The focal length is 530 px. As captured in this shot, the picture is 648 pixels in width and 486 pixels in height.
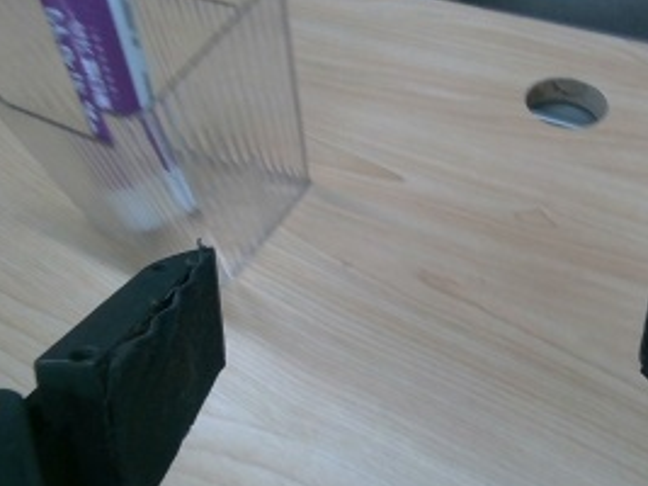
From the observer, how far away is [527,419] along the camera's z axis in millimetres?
201

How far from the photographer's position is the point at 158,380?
0.249 ft

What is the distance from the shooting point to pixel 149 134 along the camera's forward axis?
0.18m

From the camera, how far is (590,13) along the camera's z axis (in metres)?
1.38

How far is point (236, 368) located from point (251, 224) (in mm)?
66

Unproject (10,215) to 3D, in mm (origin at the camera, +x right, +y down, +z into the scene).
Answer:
(-171, -15, 311)

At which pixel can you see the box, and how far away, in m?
[239, 105], 0.212 m

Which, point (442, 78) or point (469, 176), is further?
point (442, 78)

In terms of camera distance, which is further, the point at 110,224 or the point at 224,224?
the point at 110,224

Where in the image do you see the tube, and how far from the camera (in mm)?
[91,32], 237 mm

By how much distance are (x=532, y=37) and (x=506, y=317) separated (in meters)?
0.23

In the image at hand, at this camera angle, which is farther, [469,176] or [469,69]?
[469,69]

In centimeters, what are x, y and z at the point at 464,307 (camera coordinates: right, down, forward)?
(6.5, 2.9, 23.5)

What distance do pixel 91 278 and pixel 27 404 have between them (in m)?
0.22

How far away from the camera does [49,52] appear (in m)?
0.25

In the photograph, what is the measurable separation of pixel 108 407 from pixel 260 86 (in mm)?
176

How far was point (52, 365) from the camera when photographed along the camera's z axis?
6.5 cm

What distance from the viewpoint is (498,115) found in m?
0.31

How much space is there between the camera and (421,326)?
0.23m
